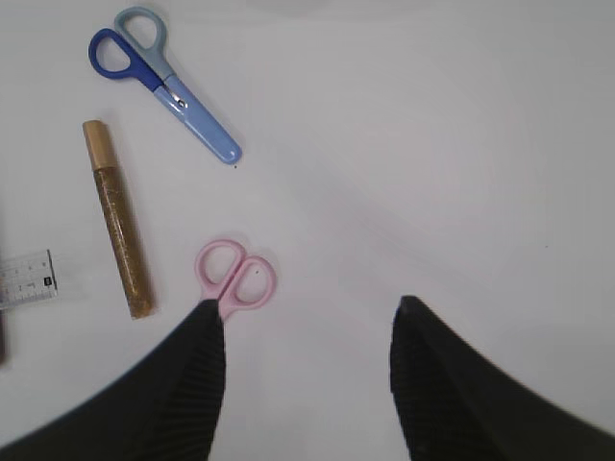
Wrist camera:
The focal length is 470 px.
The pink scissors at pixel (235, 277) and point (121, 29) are 178 mm apart.
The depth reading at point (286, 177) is 307 mm.
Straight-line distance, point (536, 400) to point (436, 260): 230 mm.
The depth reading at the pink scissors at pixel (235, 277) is 302 mm.
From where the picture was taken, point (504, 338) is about 296 mm away.
